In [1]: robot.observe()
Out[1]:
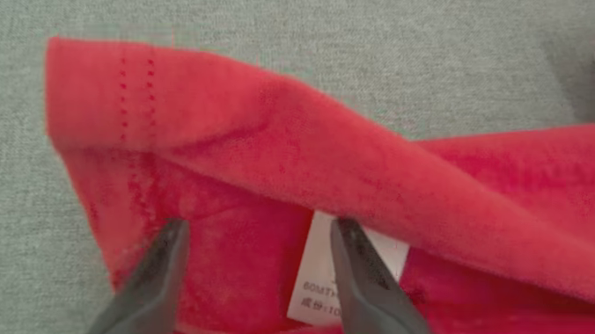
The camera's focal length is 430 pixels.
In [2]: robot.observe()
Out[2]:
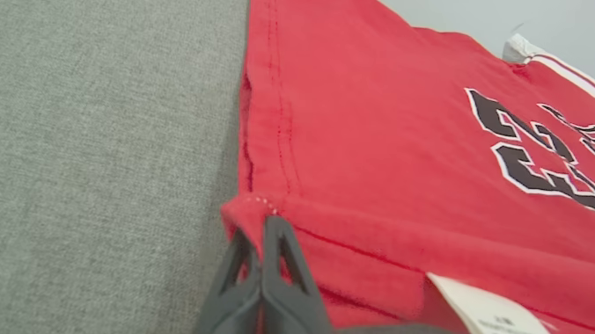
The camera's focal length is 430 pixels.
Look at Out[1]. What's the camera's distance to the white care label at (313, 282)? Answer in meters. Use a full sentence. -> The depth of the white care label at (313, 282) is 0.108 m.
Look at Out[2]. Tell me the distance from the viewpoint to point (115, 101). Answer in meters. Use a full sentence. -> The distance from the camera to point (115, 101) comes out to 0.166 m.
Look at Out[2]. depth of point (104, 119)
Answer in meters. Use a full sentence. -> The estimated depth of point (104, 119) from the camera is 0.158 m.
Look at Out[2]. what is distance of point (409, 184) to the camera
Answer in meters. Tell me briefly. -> The camera is separated from point (409, 184) by 0.183 m.
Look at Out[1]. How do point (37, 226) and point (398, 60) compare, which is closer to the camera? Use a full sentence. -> Of point (37, 226) and point (398, 60), the shallower in depth is point (37, 226).
